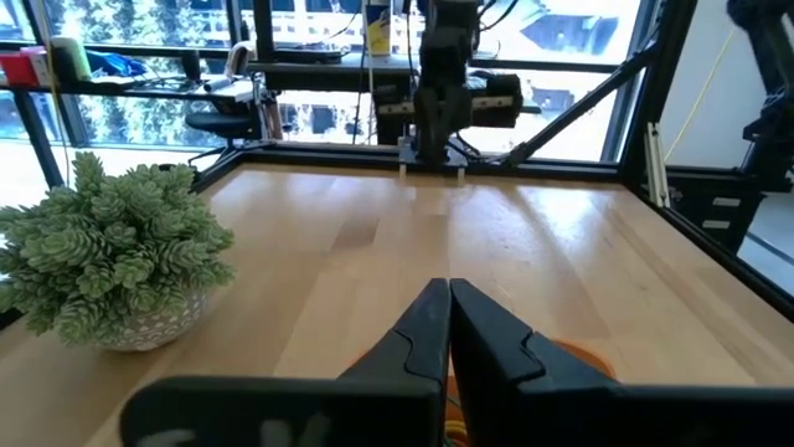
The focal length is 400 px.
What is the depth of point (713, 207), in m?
0.72
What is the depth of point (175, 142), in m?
3.38
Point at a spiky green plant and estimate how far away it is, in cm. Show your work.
Position in the image: (108, 253)
Endpoints: (116, 176), (116, 339)
Apparent size = 339 - 176 = 163 px
Real size ≈ 11.1 cm
Distance = focal length · real size / apparent size = 400 · 11.1 / 163 = 27.2 cm
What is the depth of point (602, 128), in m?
2.32
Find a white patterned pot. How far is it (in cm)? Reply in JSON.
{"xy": [155, 328], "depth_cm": 29.7}
